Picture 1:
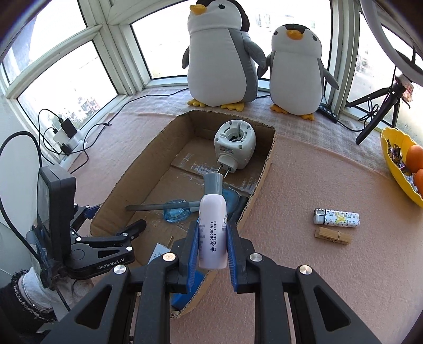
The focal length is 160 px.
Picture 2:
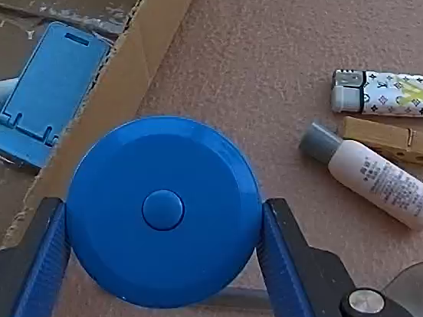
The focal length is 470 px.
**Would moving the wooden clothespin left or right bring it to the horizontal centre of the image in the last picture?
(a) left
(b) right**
a

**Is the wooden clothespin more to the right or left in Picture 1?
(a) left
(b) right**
b

